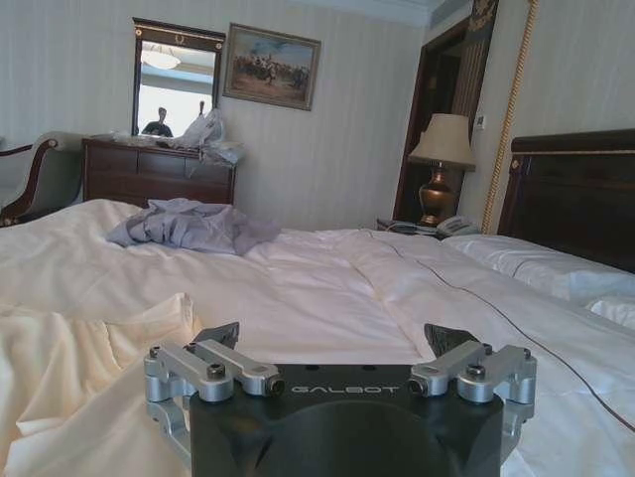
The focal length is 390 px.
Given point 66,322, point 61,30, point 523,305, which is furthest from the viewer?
point 61,30

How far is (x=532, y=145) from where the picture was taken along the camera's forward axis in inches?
76.68

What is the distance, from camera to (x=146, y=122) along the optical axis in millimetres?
3371

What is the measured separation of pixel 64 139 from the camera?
8.996 ft

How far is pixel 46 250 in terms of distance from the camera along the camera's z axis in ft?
3.08

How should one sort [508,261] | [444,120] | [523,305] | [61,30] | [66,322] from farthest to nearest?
[61,30], [444,120], [508,261], [523,305], [66,322]

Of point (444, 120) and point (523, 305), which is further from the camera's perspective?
point (444, 120)

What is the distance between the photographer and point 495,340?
0.65 meters

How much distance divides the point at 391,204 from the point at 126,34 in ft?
9.20

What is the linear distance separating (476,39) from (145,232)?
2.60 metres

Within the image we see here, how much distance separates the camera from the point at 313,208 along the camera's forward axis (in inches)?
149.77

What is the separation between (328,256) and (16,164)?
3.22 metres

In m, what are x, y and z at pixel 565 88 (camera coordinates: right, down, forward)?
(1.211, -0.732, 1.863)

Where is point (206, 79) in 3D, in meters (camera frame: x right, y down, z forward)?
(-0.932, -1.410, 3.381)

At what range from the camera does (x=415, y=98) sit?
365.8cm

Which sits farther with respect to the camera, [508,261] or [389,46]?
[389,46]

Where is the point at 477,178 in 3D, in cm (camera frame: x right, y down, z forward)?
(105.8, -40.3, 250.7)

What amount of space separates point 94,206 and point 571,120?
2.14 m

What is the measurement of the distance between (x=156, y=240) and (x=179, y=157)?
2091 millimetres

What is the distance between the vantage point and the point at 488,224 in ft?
7.68

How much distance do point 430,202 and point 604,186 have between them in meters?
1.09

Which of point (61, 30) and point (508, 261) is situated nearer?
point (508, 261)

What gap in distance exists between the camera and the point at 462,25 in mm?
2905
